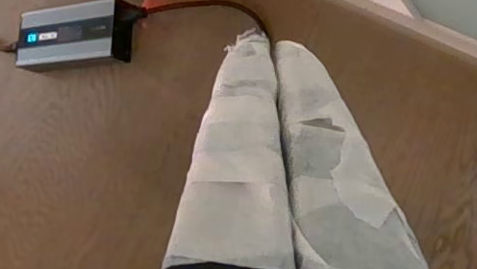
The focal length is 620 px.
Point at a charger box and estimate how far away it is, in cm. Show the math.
Location: (75, 34)
Edges: (76, 4), (82, 66)
Apparent size = √((82 − 76)² + (66 − 4)²) = 62 px
True size ≈ 11.4 cm
Distance = focal length × true size / apparent size = 620 × 11.4 / 62 = 114.0 cm
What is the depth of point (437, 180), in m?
0.789
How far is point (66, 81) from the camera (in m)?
1.132
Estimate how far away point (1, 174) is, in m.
1.173
